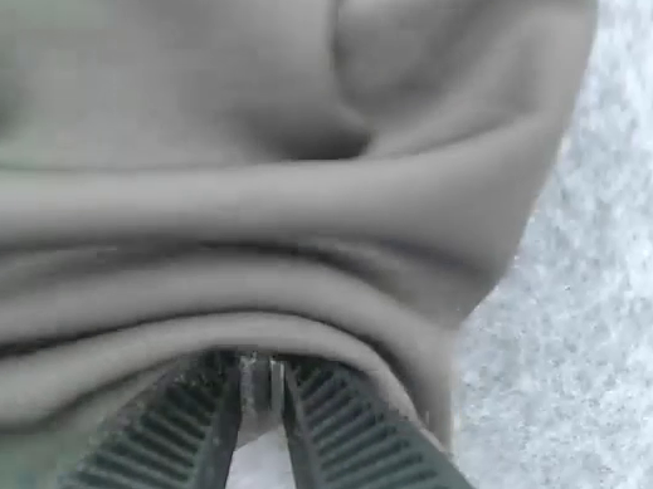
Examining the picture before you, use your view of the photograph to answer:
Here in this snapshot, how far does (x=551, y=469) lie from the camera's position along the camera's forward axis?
15.2 cm

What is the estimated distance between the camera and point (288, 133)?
13.7cm

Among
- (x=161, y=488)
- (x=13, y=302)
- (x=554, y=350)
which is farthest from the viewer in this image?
(x=554, y=350)

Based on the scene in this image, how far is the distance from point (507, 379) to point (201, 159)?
9.4 centimetres

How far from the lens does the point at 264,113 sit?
13.4 centimetres

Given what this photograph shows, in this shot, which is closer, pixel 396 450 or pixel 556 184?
pixel 396 450

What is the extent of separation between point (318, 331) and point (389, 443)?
1.25 inches

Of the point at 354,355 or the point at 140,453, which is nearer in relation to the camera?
the point at 140,453

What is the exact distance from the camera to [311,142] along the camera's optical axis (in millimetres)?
139

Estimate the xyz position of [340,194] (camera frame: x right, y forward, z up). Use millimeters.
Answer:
(3, 120, 11)

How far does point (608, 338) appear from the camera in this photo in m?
0.148

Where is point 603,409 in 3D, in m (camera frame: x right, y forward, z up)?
(0.073, 0.152, -0.043)

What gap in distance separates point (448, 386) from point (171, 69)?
10.1cm

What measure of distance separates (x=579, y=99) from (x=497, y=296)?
5.0 cm

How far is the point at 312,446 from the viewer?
108 mm

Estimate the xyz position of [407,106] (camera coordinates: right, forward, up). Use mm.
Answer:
(20, 140, 34)

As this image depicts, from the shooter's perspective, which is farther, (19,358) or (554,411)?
(554,411)

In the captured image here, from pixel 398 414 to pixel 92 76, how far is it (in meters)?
0.098

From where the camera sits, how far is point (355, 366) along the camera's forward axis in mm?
132

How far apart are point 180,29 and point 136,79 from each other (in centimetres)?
1.5

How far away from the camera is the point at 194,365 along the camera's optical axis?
0.424 ft

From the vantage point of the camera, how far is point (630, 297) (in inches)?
5.80

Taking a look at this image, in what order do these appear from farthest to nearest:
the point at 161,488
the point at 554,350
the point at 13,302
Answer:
1. the point at 554,350
2. the point at 13,302
3. the point at 161,488
